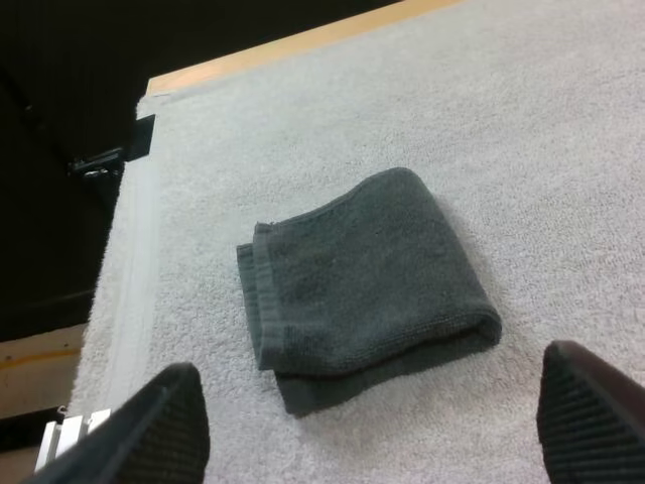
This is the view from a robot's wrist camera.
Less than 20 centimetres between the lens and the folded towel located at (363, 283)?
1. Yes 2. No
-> 2
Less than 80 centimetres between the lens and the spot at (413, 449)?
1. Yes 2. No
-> 1
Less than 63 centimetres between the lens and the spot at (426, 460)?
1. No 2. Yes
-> 2
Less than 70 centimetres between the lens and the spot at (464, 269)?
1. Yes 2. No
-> 1
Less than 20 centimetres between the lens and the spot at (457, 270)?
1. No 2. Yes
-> 1
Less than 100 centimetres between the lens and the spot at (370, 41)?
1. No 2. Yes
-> 2
